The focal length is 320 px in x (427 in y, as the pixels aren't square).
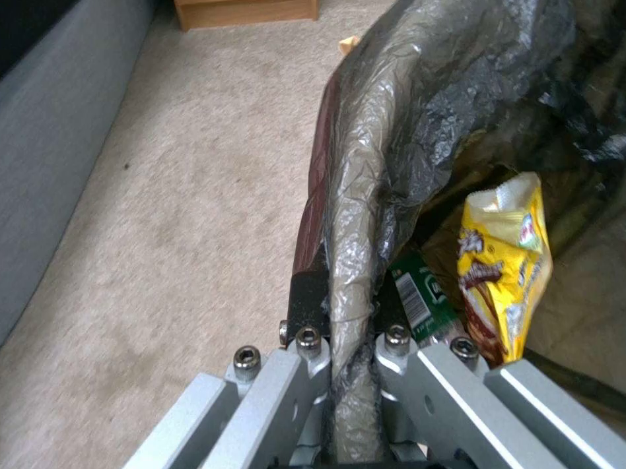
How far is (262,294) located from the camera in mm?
501

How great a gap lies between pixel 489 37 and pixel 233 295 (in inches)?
17.38

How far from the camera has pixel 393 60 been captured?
0.12 m

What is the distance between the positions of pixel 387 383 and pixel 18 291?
2.059 feet

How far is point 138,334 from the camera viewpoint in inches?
18.89

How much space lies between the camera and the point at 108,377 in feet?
1.48

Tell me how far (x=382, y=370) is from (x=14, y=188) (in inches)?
24.57

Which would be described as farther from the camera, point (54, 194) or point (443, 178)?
point (54, 194)

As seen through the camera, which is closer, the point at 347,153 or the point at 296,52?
the point at 347,153

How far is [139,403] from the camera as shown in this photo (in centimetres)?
43.2

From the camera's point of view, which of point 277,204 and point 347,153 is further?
point 277,204

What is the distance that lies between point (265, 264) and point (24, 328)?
0.38m

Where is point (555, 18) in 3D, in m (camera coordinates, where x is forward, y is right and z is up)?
(0.137, 0.103, 0.069)

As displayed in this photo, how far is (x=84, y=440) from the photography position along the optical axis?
413 mm

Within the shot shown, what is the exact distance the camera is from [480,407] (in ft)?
0.24

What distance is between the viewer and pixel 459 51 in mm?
128

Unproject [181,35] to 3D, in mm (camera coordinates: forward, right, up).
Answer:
(924, -380, 430)
